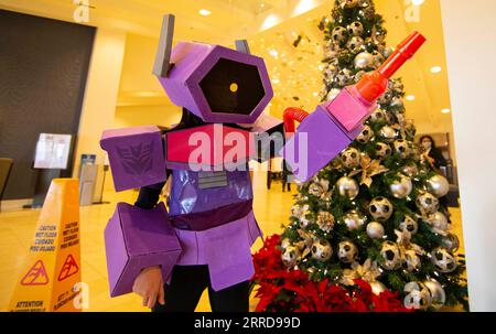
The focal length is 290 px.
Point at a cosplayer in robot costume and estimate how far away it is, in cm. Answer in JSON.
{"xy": [217, 174], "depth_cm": 120.0}
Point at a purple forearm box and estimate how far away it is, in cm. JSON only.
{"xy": [138, 245], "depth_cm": 102.7}
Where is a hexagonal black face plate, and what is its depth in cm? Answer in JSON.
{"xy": [230, 83], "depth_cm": 111.0}
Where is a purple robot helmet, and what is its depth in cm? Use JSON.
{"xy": [214, 79], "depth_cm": 107.7}
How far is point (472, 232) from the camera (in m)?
1.781
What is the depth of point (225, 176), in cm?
121.9
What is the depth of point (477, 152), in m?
1.772
